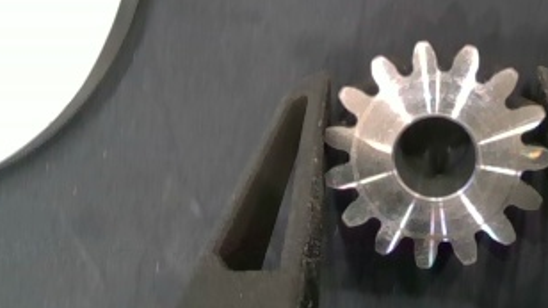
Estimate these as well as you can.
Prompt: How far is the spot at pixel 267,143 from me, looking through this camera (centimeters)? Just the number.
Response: 10.0

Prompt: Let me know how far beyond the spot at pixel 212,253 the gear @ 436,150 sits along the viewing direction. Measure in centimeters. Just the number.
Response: 3.2

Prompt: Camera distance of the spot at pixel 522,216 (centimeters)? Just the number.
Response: 12.1

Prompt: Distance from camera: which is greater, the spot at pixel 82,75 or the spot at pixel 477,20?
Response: spot at pixel 82,75

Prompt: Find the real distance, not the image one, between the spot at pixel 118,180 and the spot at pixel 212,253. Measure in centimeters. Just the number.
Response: 7.4

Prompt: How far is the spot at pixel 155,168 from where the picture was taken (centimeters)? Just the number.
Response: 14.6

